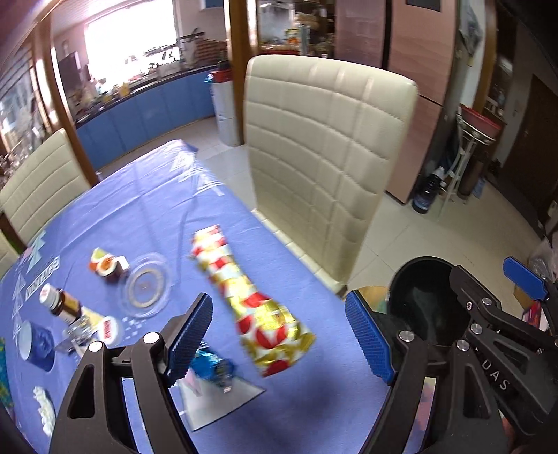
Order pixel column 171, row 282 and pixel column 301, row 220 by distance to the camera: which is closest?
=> Pixel column 171, row 282
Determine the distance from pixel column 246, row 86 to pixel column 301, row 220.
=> About 37.2 cm
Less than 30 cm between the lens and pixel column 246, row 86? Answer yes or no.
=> No
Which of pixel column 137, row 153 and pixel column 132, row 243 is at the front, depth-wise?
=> Pixel column 132, row 243
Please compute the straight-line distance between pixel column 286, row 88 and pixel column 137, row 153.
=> About 270.0 cm
